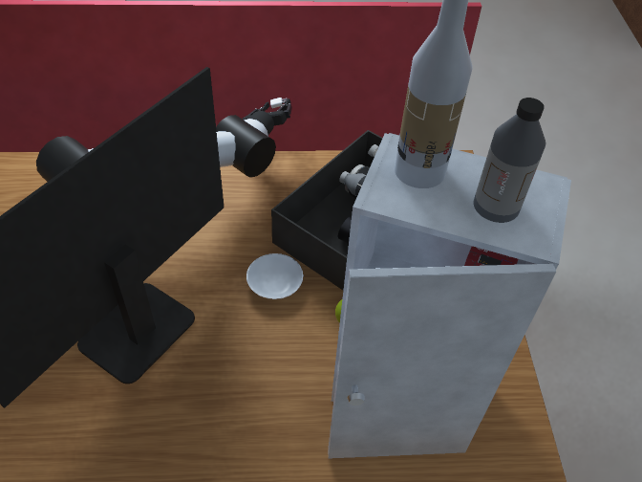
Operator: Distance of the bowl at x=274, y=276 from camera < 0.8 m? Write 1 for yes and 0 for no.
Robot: 0
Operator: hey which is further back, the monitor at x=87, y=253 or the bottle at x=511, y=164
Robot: The monitor
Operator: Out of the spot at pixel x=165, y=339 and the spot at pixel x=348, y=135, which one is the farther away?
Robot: The spot at pixel x=348, y=135
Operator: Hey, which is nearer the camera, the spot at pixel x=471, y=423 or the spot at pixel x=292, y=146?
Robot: The spot at pixel x=471, y=423
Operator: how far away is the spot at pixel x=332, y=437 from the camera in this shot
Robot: Approx. 1.23 m
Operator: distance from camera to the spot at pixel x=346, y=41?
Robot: Approx. 1.91 m
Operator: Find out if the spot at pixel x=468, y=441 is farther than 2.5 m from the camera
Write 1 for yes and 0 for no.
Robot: 0
